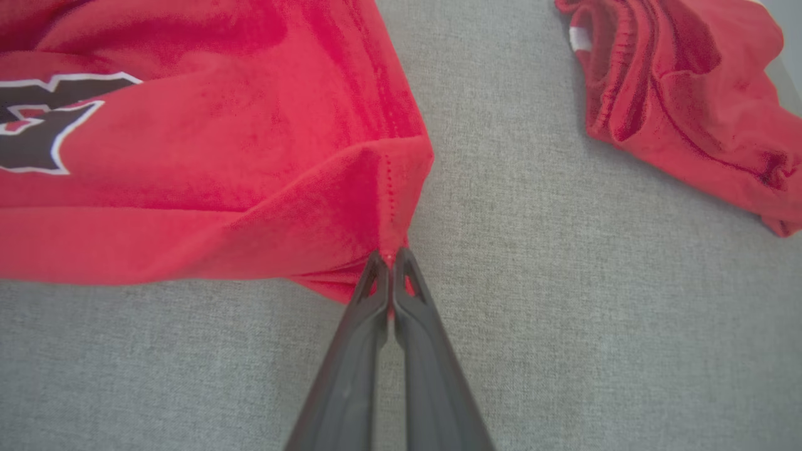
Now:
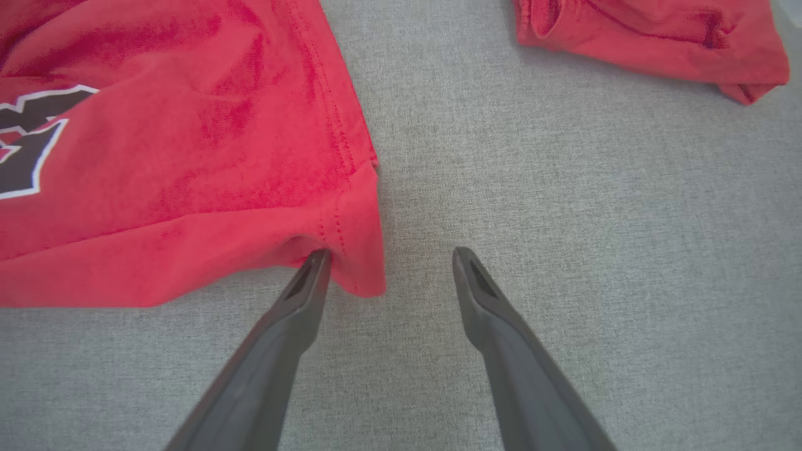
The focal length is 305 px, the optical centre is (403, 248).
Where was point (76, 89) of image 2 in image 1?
[118, 76]
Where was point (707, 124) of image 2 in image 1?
[744, 251]
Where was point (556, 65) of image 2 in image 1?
[618, 163]
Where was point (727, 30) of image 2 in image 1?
[787, 173]
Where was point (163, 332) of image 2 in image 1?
[171, 372]
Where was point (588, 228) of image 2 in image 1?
[623, 339]
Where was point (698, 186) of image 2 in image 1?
[727, 313]
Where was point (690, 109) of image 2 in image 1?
[732, 233]
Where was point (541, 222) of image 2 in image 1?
[581, 325]
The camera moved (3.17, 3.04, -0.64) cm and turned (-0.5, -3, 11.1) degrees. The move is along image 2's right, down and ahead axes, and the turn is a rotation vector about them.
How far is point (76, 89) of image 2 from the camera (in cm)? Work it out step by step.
In image 1: (118, 76)
Lens distortion: too large to triangulate
Depth ≈ 16.0 cm
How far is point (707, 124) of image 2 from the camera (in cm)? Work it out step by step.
In image 1: (744, 251)
Lens distortion: too large to triangulate
Depth ≈ 16.1 cm
